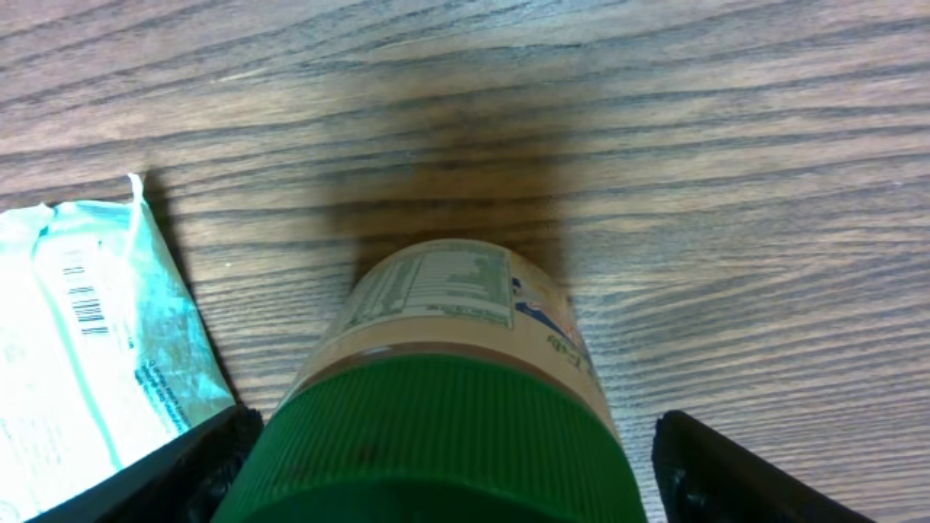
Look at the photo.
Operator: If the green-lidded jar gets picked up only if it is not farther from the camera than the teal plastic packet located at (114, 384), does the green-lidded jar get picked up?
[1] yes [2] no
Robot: [1]
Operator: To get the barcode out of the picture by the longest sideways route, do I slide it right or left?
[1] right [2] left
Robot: [1]
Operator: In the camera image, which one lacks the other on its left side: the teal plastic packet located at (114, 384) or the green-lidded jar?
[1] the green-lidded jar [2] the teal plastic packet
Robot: [2]
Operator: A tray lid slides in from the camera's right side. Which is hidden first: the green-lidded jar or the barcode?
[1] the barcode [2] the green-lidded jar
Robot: [2]
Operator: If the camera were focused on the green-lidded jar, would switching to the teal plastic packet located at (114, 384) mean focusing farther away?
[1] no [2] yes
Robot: [2]
